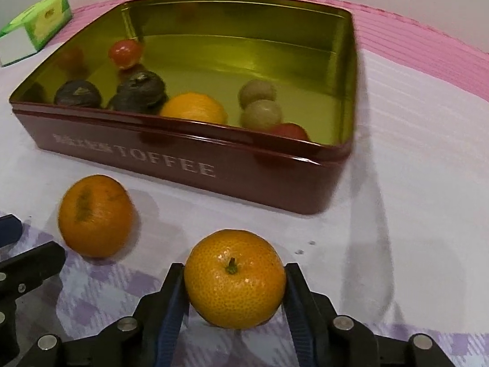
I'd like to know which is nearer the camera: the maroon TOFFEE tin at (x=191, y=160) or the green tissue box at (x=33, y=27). The maroon TOFFEE tin.
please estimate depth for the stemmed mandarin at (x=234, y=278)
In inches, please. About 3.9 inches.
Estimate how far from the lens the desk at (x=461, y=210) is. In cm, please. About 13.8 centimetres.
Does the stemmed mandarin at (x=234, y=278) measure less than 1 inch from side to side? No.
